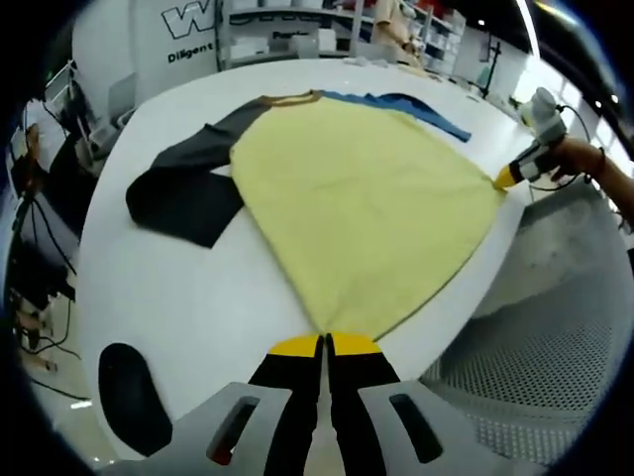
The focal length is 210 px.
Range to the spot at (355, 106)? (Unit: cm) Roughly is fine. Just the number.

37

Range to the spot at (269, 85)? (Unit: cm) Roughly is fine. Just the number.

46

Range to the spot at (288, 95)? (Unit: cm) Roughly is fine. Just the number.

40

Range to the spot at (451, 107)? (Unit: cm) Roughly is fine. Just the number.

54

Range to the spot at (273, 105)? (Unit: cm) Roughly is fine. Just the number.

34

